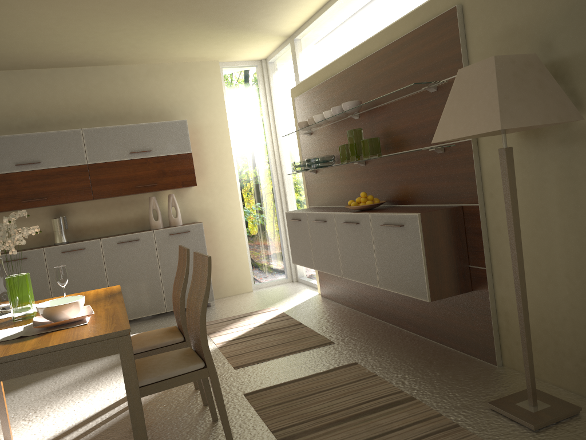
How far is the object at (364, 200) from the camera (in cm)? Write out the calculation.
Edge pixels: (347, 204), (380, 202)
True size ≈ 27.0 cm
Apparent size = √((380 − 347)² + (204 − 202)²) = 33 px
Focal length ≈ 510 px
Depth = focal length × true size / apparent size = 510 × 27.0 / 33 = 417.3 cm
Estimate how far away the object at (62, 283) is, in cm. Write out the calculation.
Edge pixels: (62, 265), (65, 297)
True size ≈ 20.0 cm
Apparent size = √((65 − 62)² + (297 − 265)²) = 32 px
Depth = focal length × true size / apparent size = 510 × 20.0 / 32 = 318.8 cm
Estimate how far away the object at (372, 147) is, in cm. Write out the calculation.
Edge pixels: (370, 138), (372, 157)
True size ≈ 14.9 cm
Apparent size = √((372 − 370)² + (157 − 138)²) = 19 px
Depth = focal length × true size / apparent size = 510 × 14.9 / 19 = 399.9 cm
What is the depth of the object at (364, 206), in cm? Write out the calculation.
Edge pixels: (345, 207), (385, 201)
True size ≈ 32.9 cm
Apparent size = √((385 − 345)² + (207 − 201)²) = 40 px
Depth = focal length × true size / apparent size = 510 × 32.9 / 40 = 419.5 cm
